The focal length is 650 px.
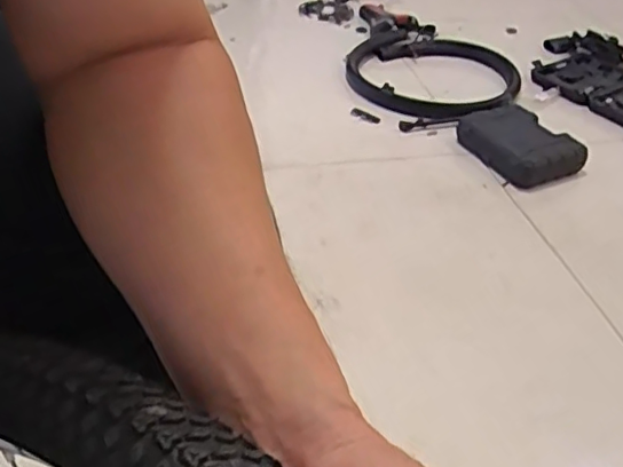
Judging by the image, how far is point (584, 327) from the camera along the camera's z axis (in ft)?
3.414

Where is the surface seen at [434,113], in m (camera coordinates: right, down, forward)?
(0.296, -0.288, 1.550)

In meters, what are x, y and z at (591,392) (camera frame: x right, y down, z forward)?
(0.406, 0.230, 0.919)

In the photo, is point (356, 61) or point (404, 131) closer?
point (404, 131)

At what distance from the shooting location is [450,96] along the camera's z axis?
1.675 m

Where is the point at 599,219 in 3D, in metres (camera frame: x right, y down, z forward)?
(0.615, -0.031, 1.353)

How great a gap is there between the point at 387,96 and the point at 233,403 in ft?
4.622

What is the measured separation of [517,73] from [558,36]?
0.398 m

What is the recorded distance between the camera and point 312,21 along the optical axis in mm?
1958

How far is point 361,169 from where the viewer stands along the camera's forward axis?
1.433 metres

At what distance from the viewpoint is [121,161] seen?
0.317 meters

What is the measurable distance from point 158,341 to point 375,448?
0.112 meters

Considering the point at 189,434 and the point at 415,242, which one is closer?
the point at 189,434

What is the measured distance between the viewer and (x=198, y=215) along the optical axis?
30.5 cm

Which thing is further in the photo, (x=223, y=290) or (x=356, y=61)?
(x=356, y=61)

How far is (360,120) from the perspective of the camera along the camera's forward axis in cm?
154.3

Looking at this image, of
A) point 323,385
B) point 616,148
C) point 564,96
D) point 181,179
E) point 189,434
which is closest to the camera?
point 189,434

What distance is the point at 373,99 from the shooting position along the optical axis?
160.5cm

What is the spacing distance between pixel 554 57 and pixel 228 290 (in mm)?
1799

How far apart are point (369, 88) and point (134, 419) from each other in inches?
58.05

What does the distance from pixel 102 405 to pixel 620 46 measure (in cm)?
197.2

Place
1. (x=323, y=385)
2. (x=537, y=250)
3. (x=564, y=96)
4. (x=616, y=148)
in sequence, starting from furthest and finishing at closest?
(x=564, y=96) > (x=616, y=148) > (x=537, y=250) > (x=323, y=385)

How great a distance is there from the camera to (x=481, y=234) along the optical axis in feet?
3.946
